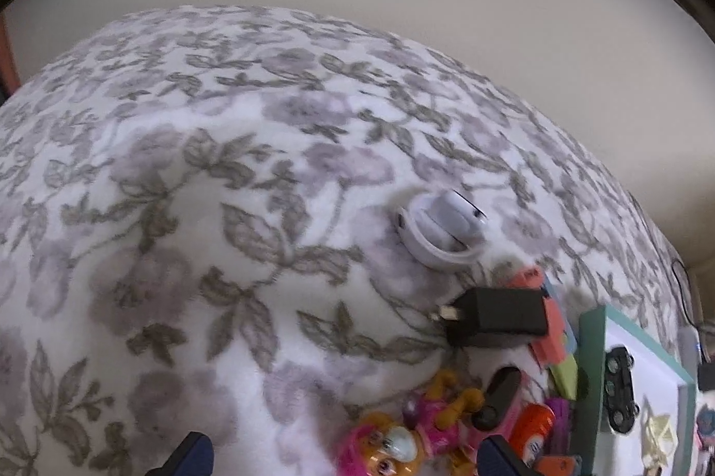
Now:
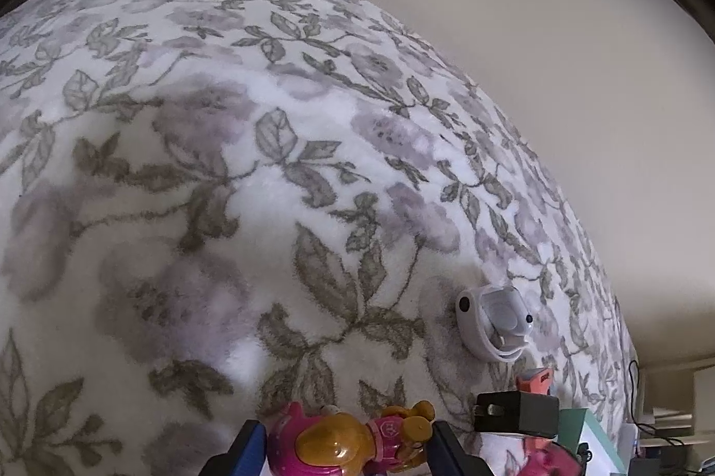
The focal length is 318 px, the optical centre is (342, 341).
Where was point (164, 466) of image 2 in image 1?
[142, 409]
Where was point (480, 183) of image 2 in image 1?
[410, 116]
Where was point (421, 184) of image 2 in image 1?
[340, 136]
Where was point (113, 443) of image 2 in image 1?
[107, 398]
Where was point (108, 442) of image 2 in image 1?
[104, 399]
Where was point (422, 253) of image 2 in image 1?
[349, 191]
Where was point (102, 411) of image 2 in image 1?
[99, 377]
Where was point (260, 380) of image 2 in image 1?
[206, 327]
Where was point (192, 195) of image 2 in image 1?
[143, 213]
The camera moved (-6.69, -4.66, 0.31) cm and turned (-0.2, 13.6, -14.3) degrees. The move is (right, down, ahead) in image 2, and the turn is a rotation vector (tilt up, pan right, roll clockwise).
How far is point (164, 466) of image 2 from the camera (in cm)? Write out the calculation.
In image 1: (142, 409)
Lens distortion: too large to triangulate
Estimated depth ≈ 10.8 cm
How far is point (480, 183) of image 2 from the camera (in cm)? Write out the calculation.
In image 1: (410, 116)
Lens distortion: too large to triangulate
Estimated depth ≈ 23.6 cm
